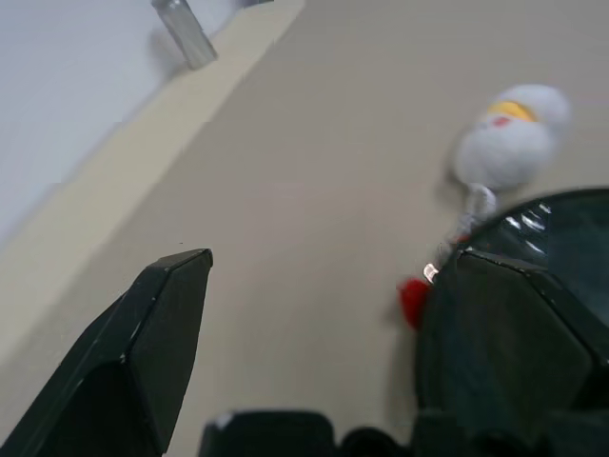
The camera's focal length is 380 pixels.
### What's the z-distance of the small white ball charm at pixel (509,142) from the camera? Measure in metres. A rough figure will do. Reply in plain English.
The camera is separated from the small white ball charm at pixel (509,142) by 0.22 metres.

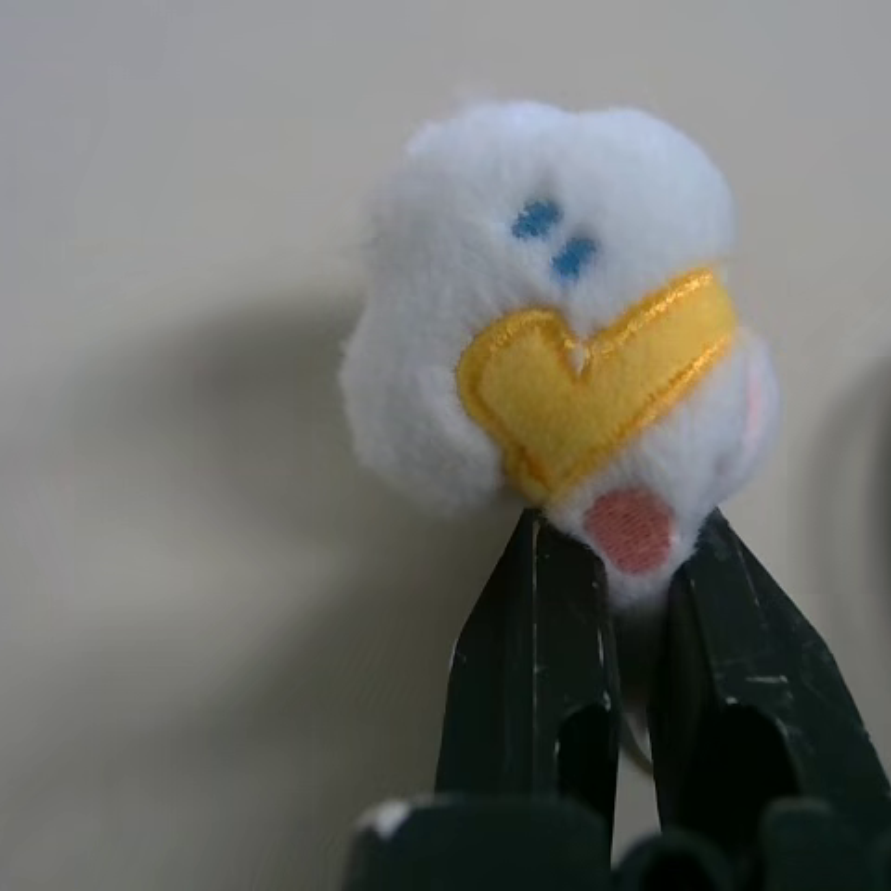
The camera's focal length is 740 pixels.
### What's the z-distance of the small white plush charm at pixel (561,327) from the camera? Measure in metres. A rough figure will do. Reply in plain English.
The camera is separated from the small white plush charm at pixel (561,327) by 0.07 metres.

